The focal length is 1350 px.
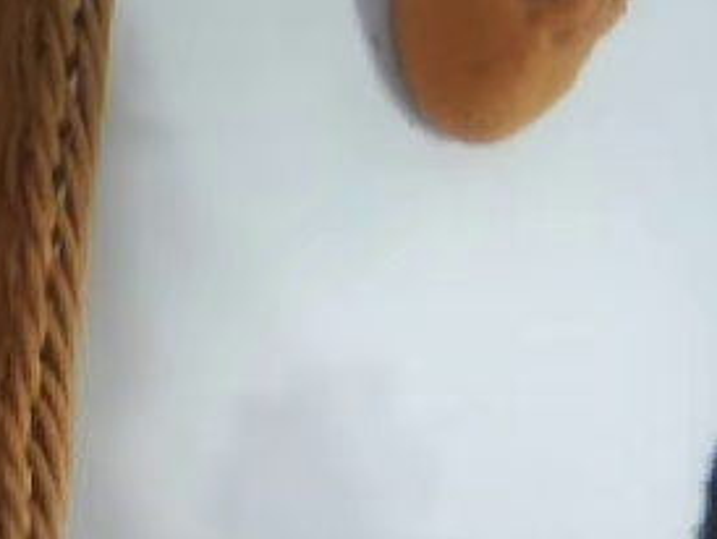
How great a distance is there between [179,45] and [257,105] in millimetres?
35

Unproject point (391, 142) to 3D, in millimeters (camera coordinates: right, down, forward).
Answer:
(11, -44, 474)

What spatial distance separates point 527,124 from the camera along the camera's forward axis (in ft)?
1.61

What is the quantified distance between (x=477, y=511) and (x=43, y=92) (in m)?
0.28

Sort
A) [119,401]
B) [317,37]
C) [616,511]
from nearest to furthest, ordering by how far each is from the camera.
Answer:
[119,401] < [317,37] < [616,511]

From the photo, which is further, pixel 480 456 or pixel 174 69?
pixel 480 456

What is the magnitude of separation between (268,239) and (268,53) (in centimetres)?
6.0

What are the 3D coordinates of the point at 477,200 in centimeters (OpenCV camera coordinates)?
(4.4, -2.6, 50.5)

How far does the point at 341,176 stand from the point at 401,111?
0.04 m

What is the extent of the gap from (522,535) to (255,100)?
198 mm

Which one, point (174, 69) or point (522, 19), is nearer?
point (174, 69)

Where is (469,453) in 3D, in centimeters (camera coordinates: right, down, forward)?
(4.0, 6.7, 49.6)

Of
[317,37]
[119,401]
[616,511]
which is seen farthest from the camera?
[616,511]

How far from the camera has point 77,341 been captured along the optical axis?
266mm

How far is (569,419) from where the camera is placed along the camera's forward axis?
53.7 centimetres

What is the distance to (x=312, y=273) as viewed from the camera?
1.461 ft

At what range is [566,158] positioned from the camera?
0.54 meters

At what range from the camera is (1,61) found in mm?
277

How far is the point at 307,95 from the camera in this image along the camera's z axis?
1.465 feet

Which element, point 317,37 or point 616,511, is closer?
point 317,37

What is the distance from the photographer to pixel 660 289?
0.58 metres

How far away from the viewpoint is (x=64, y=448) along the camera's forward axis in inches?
10.41

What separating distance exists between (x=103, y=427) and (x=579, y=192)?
0.24 m
